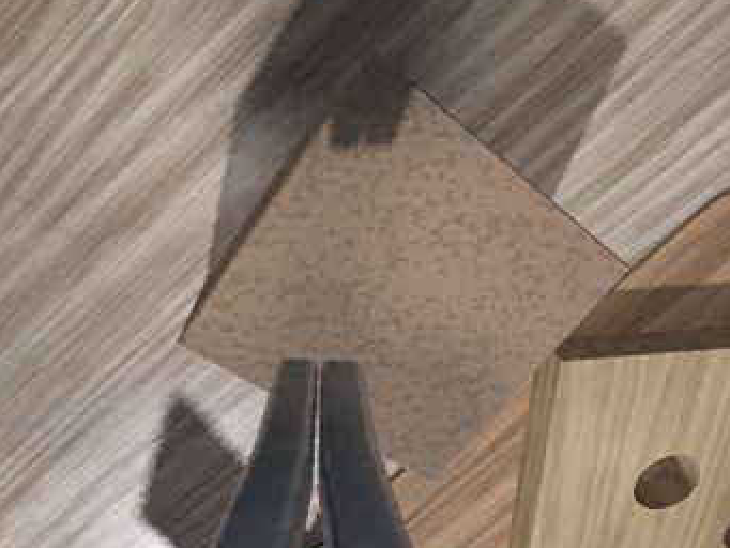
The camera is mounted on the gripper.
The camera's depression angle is 70°.
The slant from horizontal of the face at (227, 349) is 0°.
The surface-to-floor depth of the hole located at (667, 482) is 0.02 m.
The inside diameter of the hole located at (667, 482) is 0.03 m.
